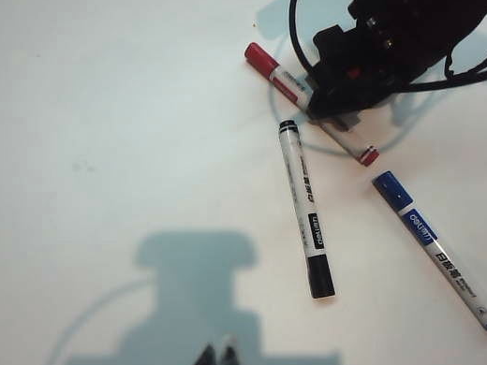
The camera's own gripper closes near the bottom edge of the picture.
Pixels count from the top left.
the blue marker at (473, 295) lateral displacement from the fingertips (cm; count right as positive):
16
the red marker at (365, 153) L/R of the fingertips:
right
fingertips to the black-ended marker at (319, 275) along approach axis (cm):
18
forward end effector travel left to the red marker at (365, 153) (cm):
25
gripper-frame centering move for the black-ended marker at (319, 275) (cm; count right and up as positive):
(5, -13)
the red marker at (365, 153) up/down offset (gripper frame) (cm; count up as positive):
-6
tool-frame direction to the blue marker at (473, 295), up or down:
down
